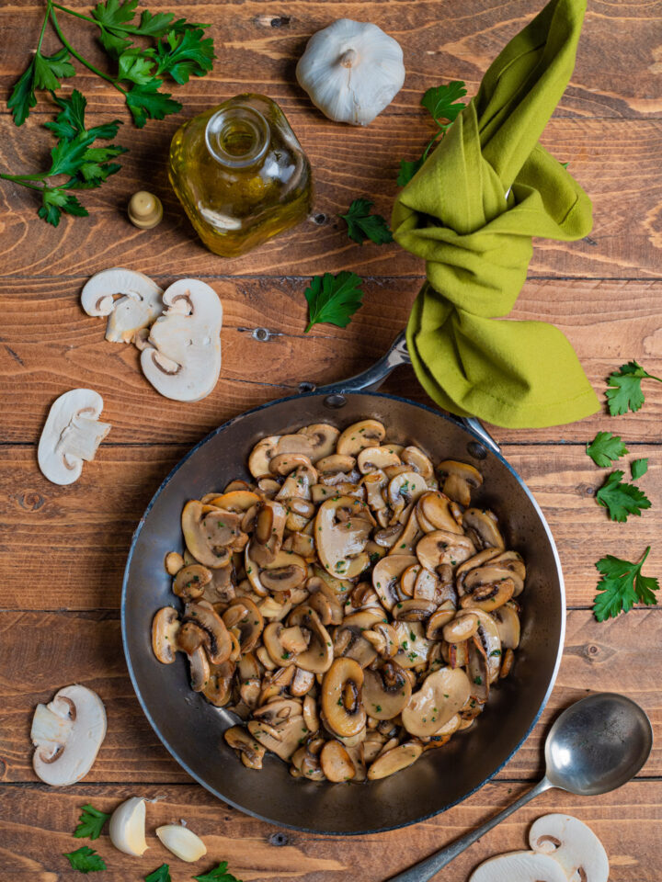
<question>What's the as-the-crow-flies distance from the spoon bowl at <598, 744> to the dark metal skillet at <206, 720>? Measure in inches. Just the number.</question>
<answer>8.3</answer>
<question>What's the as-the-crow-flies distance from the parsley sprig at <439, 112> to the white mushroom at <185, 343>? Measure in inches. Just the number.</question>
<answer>7.3</answer>
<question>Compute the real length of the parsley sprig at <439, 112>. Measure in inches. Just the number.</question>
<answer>2.5</answer>
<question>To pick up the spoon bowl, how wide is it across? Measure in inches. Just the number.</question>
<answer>2.0</answer>
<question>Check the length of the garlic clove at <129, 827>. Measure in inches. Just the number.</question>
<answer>1.2</answer>
